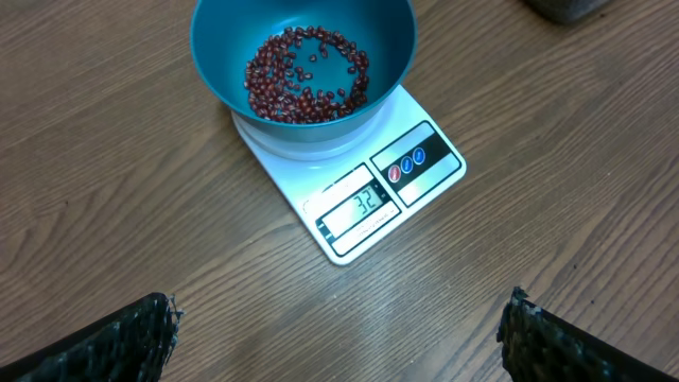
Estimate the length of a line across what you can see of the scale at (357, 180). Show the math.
Actual size ≈ 15.1 cm
Opposite edges: (283, 194), (414, 99)
Size in pixels = √((414 − 283)² + (194 − 99)²) = 162 px
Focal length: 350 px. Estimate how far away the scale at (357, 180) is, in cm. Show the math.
Depth = focal length × actual size / size in pixels = 350 × 15.1 / 162 = 32.6 cm
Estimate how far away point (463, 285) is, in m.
0.296
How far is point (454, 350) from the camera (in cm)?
28.0
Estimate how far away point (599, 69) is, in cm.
36.8
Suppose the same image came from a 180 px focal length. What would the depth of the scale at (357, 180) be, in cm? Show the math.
Depth = focal length × actual size / size in pixels = 180 × 15.1 / 162 = 16.8 cm
